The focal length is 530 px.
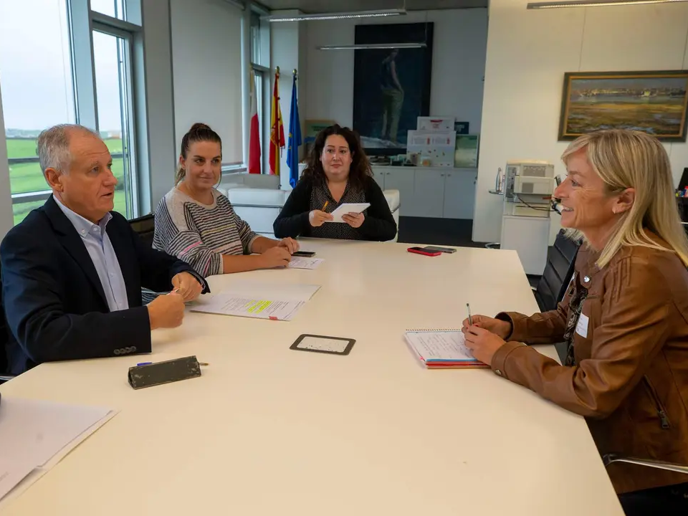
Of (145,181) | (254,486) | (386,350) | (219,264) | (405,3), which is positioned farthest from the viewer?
(405,3)

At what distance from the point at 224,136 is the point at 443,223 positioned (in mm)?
3646

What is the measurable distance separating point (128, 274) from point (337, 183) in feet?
5.09

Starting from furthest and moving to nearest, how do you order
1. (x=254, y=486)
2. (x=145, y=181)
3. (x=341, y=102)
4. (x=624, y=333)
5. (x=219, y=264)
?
(x=341, y=102) > (x=145, y=181) > (x=219, y=264) > (x=624, y=333) > (x=254, y=486)

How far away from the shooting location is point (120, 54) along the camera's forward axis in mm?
5371

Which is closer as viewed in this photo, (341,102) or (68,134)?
(68,134)

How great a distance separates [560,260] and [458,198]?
6858 millimetres

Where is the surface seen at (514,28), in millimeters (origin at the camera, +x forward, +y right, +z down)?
(6258, 1987, -2675)

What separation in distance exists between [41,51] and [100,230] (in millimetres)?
3690

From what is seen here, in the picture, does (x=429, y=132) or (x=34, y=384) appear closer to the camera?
(x=34, y=384)

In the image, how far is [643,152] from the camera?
1236mm

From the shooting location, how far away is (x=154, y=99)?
5660 millimetres

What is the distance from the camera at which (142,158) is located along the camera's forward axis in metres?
5.69

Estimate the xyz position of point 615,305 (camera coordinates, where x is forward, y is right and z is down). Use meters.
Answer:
(1.15, 0.58, 0.10)

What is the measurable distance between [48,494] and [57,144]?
1034 millimetres

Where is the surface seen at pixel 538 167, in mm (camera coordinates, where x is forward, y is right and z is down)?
(5187, 1873, -874)

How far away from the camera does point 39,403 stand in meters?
1.08

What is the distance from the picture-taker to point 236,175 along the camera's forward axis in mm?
7287

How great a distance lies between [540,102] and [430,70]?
302cm

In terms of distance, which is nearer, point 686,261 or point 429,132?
point 686,261

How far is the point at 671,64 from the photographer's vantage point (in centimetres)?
603

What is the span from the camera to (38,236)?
141 cm

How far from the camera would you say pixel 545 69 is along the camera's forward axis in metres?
6.28
